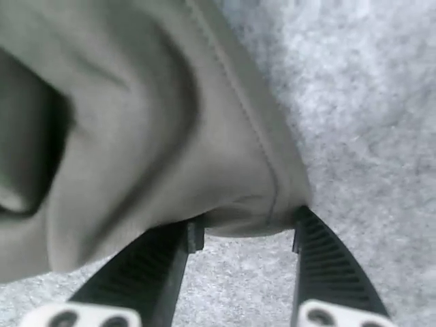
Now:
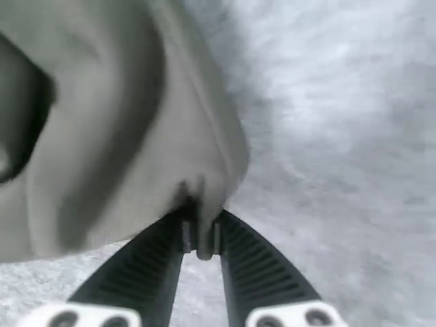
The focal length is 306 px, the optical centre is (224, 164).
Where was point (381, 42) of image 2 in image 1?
out of view
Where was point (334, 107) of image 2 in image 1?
[424, 75]
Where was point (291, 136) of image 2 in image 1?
[368, 115]
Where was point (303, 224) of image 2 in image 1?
[379, 215]
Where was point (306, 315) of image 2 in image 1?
on the gripper
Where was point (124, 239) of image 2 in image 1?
hidden
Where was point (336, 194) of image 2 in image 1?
[421, 180]
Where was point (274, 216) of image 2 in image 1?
[345, 208]
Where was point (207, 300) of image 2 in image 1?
[267, 298]
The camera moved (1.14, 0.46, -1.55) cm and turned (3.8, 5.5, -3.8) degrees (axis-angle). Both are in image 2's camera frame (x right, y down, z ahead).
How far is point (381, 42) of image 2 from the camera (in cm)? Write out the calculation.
Match in image 1: out of view, so can't triangulate
Estimated depth ≈ 10.4 cm
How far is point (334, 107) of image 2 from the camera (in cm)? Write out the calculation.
Match in image 1: (424, 75)
Lens distortion: small
With the camera's turn undone = (424, 75) rotated by (-3.8, -5.5, 3.8) degrees = (386, 112)
Disparity in x = 386 - 334 = 52 px
Pixels from centre = 386 - 224 = 162 px
Depth = (focal length × move right - pixels from centre × move ahead) / disparity = (306 × 1.14 - 162 × (-1.55)) / 52 = (348.84 - (-251.1)) / 52 = 599.94 / 52 = 11.5 cm
